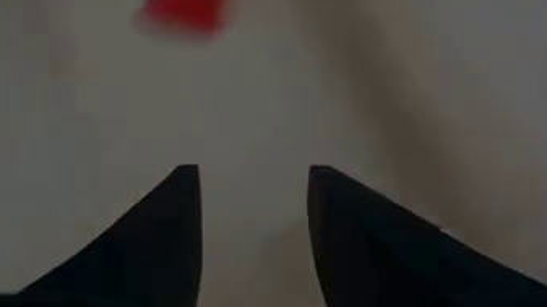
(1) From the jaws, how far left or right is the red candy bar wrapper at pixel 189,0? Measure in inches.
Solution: 0.8 in to the left, roughly.
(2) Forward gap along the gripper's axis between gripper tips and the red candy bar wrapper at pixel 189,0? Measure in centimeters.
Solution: I'd say 15.5 cm.
